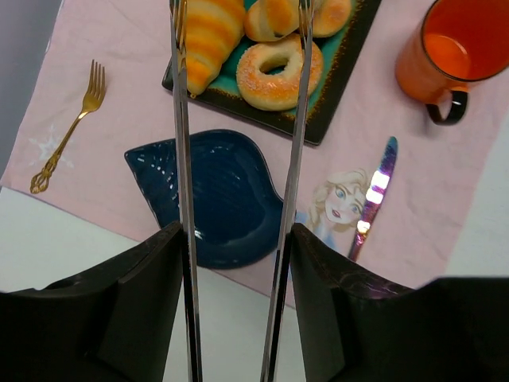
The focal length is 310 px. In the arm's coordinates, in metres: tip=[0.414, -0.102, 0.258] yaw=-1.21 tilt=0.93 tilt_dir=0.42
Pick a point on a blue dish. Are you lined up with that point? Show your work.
Blue dish: pixel (237, 202)
Going straight down, the gripper lands at: (261, 216)
Offset right in the picture: about -0.029 m
Offset up in the picture: about 0.016 m
Picture right, in the arm's axes = (cos(yaw), sin(yaw)) = (cos(-1.21), sin(-1.21)) = (0.353, -0.936)
Picture up, in the arm's axes = (-sin(yaw), cos(yaw)) = (0.936, 0.353)
Move = offset right * picture right + offset up * picture up = -0.029 * (0.353, -0.936) + 0.016 * (0.936, 0.353) = (0.005, 0.033) m
Goal = tip + move = (0.414, -0.102) + (0.005, 0.033) = (0.419, -0.069) m
Distance to move = sqrt(0.005^2 + 0.033^2) = 0.033 m
Lined up (within 0.02 m)? 0.033 >= 0.02, so no
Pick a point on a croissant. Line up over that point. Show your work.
Croissant: pixel (215, 27)
Going straight down, the gripper lands at: (261, 216)
Offset right in the picture: about -0.048 m
Offset up in the picture: about 0.205 m
Picture right, in the arm's axes = (cos(yaw), sin(yaw)) = (cos(-1.21), sin(-1.21)) = (0.353, -0.936)
Picture up, in the arm's axes = (-sin(yaw), cos(yaw)) = (0.936, 0.353)
Move = offset right * picture right + offset up * picture up = -0.048 * (0.353, -0.936) + 0.205 * (0.936, 0.353) = (0.175, 0.117) m
Goal = tip + move = (0.414, -0.102) + (0.175, 0.117) = (0.589, 0.015) m
Distance to move = sqrt(0.175^2 + 0.117^2) = 0.211 m
Lined up to begin with (within 0.02 m)? 0.211 >= 0.02, so no
